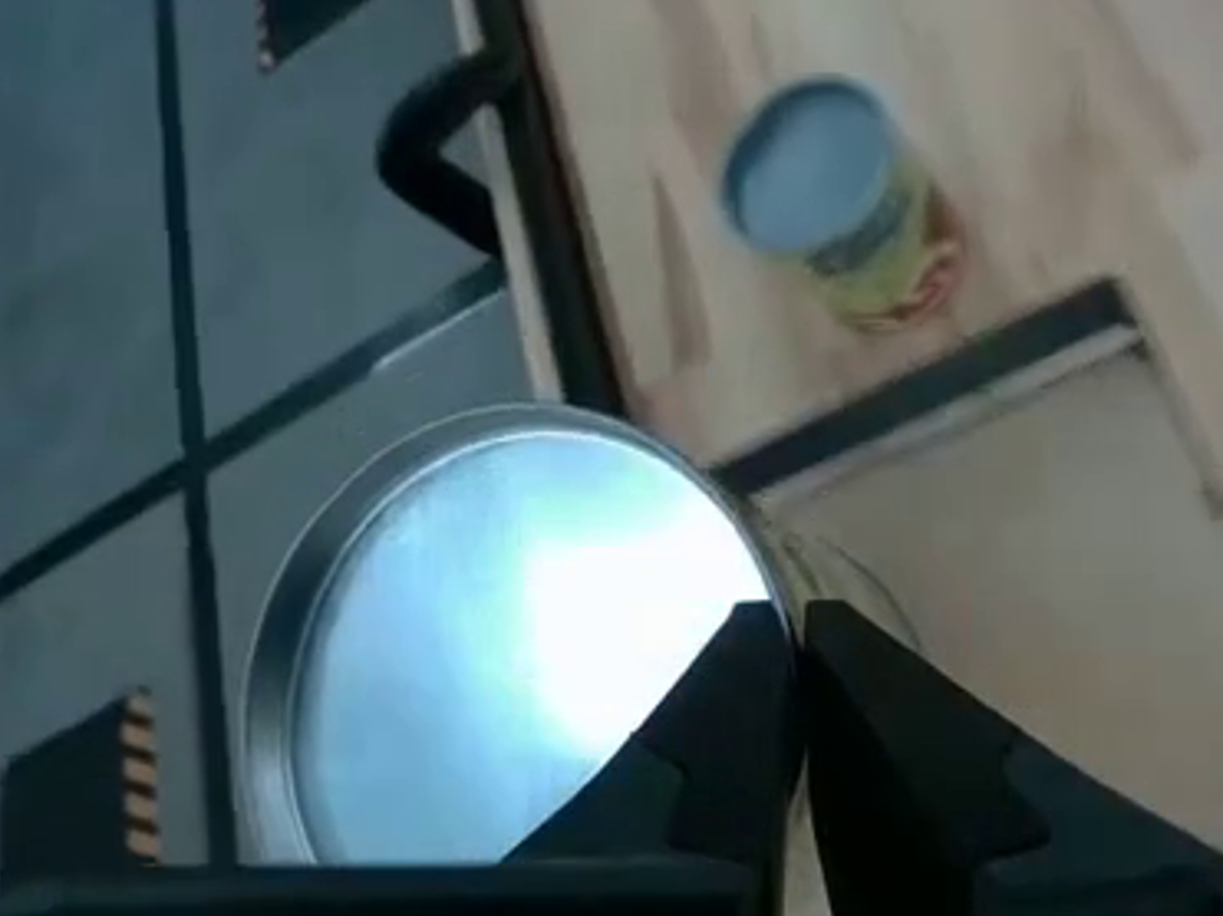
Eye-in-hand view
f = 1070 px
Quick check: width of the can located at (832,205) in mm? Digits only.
53
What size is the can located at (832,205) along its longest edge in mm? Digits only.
97
